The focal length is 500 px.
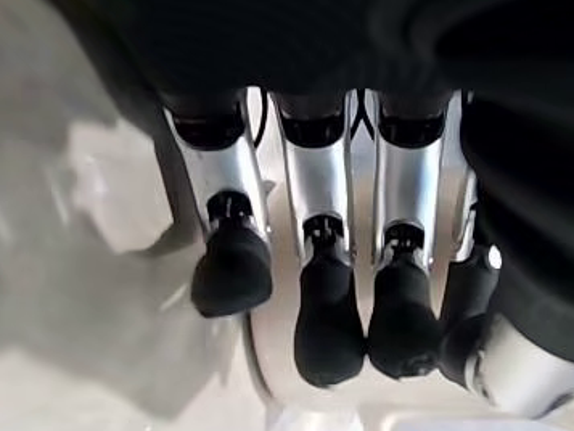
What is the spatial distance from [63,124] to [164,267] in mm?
39

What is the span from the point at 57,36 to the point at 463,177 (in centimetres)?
10.4

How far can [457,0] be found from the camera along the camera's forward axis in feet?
0.185

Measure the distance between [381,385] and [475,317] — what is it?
66 mm

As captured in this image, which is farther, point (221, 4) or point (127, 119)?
point (127, 119)

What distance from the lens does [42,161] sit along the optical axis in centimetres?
8.5

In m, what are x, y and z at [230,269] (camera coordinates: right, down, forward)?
(-0.013, 0.013, 0.116)

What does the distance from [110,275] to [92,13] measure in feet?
0.148

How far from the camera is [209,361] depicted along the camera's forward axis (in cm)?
13.7

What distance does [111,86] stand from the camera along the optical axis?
10.2 centimetres

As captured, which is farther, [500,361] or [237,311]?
[237,311]

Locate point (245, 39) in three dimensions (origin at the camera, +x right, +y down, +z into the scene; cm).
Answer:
(-0.5, -2.4, 7.6)

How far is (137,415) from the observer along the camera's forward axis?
104mm

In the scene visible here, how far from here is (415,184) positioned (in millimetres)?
129

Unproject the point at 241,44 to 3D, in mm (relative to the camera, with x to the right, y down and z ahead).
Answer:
(-6, -23, 76)

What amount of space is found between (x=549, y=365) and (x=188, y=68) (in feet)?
0.244

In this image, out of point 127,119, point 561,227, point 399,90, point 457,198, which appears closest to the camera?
point 561,227

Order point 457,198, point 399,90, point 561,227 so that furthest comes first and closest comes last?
point 457,198 > point 399,90 > point 561,227

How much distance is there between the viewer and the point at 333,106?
117 millimetres

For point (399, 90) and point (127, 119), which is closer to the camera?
point (399, 90)

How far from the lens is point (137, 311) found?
4.17 inches

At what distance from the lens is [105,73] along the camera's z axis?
100 mm

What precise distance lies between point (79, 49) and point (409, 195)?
7.8 cm
